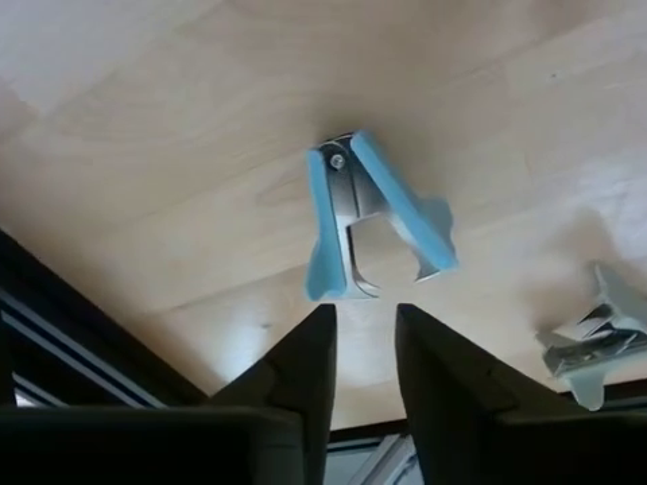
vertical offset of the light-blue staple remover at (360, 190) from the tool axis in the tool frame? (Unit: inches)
up by 1.1
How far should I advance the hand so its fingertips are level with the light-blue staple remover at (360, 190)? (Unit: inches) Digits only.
1.1
